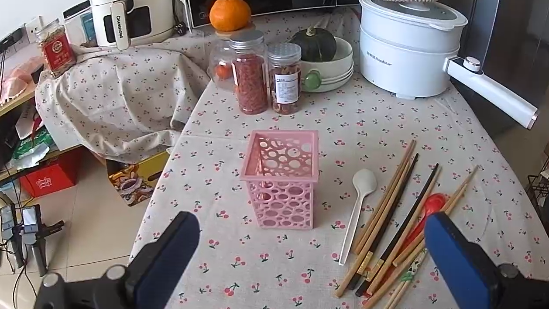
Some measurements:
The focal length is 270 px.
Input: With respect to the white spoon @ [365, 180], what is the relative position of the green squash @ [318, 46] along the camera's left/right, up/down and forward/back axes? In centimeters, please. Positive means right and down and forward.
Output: [-6, -24, +14]
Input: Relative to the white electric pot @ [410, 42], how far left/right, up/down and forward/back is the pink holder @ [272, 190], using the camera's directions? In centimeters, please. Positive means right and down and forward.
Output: [-22, +23, -17]
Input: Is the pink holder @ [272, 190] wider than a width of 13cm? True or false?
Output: false
